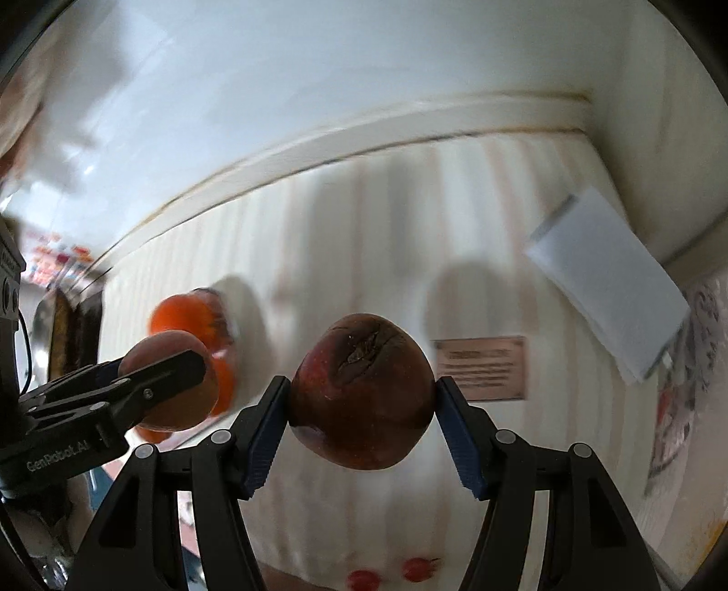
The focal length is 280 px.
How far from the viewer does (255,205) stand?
1.074ft

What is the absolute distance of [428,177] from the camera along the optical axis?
24.8 centimetres

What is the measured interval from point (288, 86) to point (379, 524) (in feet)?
1.339

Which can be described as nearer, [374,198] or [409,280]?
[409,280]

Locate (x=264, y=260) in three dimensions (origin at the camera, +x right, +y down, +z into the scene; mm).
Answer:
(-109, -54, 298)

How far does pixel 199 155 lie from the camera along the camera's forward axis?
271 millimetres

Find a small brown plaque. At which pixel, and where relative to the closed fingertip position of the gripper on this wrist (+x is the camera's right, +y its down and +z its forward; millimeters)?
[479, 368], offset (89, 9, 69)

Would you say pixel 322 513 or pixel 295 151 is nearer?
pixel 322 513

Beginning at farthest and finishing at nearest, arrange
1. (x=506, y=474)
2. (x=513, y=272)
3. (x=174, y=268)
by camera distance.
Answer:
(x=174, y=268) → (x=513, y=272) → (x=506, y=474)

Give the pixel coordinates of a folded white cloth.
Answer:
[608, 282]

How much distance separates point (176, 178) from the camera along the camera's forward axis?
1.001 feet

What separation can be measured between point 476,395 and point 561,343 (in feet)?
0.263

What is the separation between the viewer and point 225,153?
10.97 inches

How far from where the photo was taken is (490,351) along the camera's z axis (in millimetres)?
198

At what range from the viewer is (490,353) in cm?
19.8

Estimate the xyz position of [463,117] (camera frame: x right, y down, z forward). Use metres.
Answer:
(0.102, -0.192, 0.221)

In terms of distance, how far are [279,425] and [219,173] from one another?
351 millimetres

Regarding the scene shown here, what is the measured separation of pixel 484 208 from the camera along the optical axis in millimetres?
222

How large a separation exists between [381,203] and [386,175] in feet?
0.117
